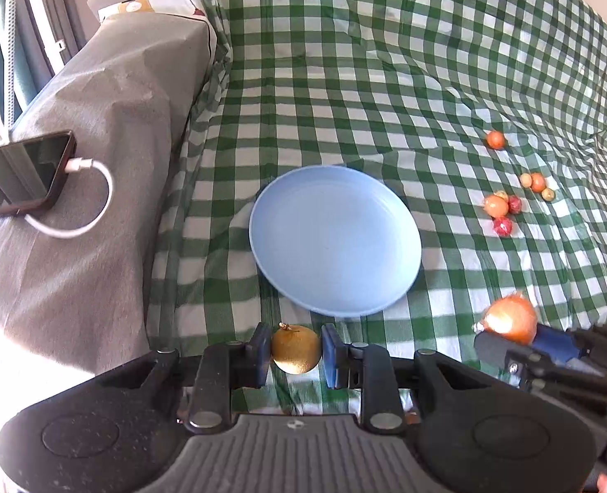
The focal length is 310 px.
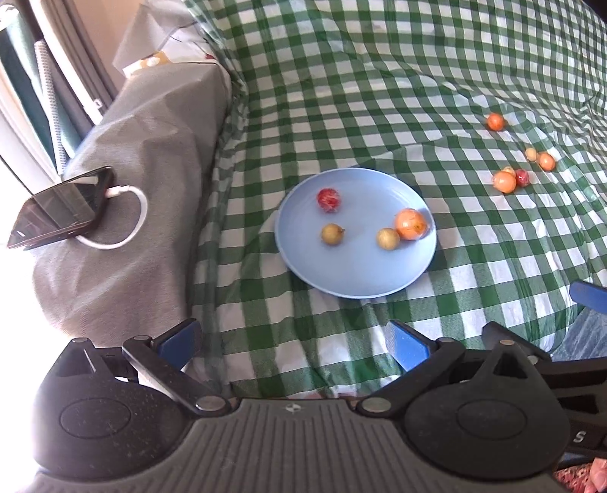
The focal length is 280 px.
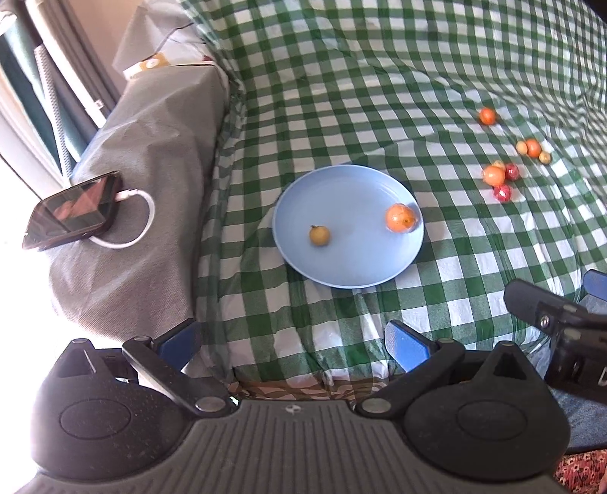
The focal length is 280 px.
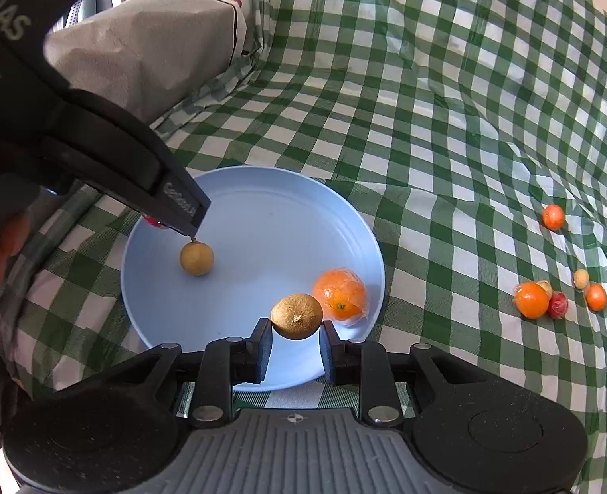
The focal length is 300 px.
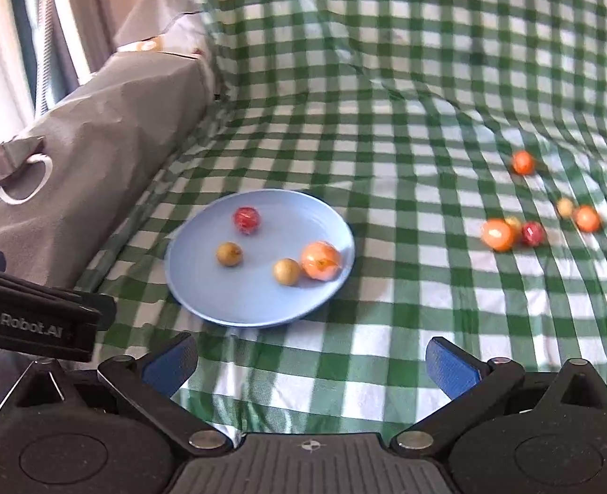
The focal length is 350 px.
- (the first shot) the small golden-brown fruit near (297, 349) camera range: 5 in
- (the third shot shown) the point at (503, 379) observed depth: 2 in
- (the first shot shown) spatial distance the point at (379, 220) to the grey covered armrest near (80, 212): 13 in
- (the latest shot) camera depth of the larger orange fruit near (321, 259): 13 in
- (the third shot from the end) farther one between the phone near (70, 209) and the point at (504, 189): the point at (504, 189)
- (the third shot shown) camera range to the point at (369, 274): 13 in
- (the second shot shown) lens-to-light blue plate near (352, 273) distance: 13 in
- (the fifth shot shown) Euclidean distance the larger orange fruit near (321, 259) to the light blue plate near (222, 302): 4 in
